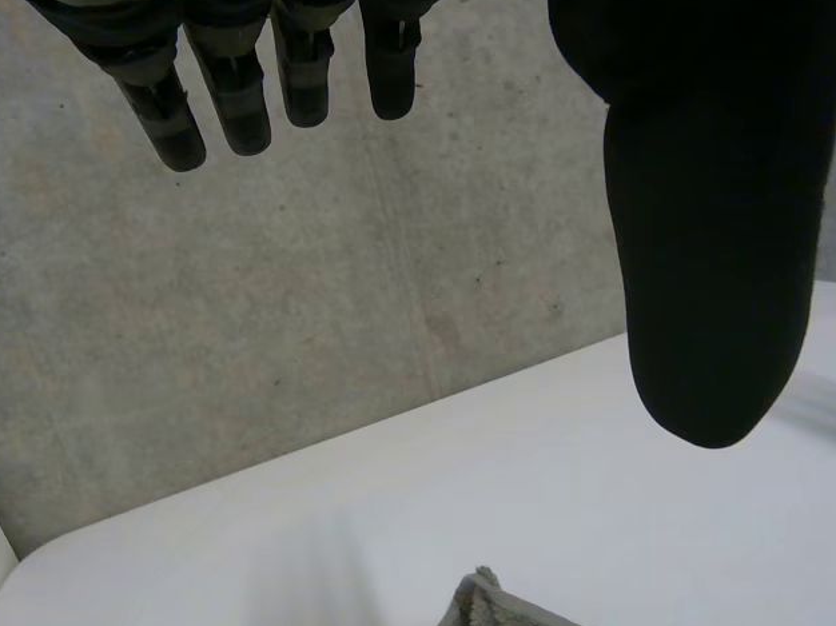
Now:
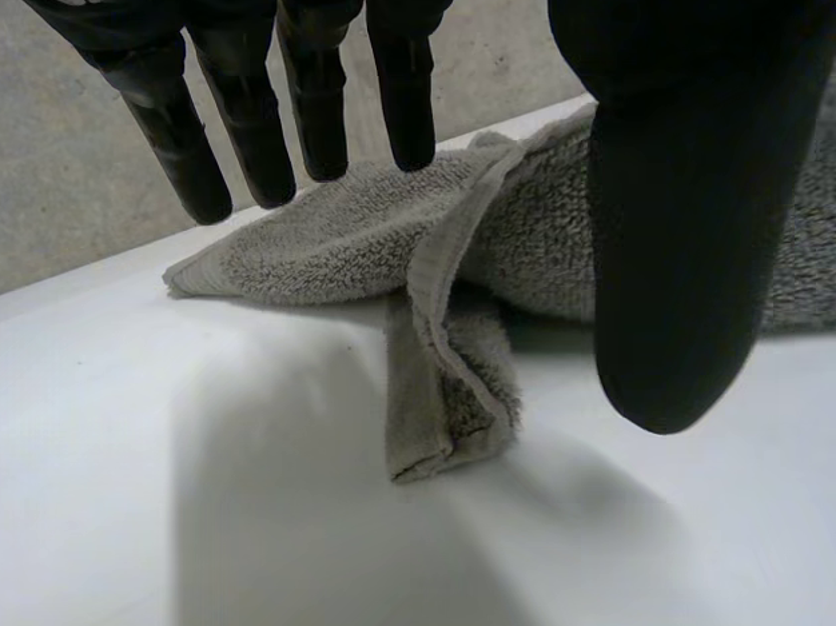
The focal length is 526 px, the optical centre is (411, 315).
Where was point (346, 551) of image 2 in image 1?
out of view
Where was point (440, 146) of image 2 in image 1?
[497, 383]
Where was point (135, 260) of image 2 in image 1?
[234, 498]
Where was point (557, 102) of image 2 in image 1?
[606, 337]
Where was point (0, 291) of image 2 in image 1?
[125, 509]
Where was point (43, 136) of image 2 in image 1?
[175, 390]
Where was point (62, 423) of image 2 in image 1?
out of view
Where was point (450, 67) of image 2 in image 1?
[509, 315]
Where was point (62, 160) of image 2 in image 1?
[186, 407]
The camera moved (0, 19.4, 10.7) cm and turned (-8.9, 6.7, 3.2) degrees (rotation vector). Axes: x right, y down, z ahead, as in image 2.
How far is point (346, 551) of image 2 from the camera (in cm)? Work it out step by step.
Same point in image 1: out of view, so can't triangulate
Depth ≈ 16.7 cm
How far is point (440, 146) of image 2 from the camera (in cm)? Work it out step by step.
Same point in image 1: (497, 383)
Lens distortion: small
Corrected for the turn = (497, 383) rotated by (8.9, -6.7, -3.2) degrees = (436, 297)
Parallax in y = 297 - 146 = 151 px
Pixels from centre = 297 - 315 = -18 px
Depth = (focal length * move down - pixels from centre * move ahead) / parallax = (526 * 19.4 - (-18) * 10.7) / 151 = (10204.4 - (-192.6)) / 151 = 10397 / 151 = 68.9 cm
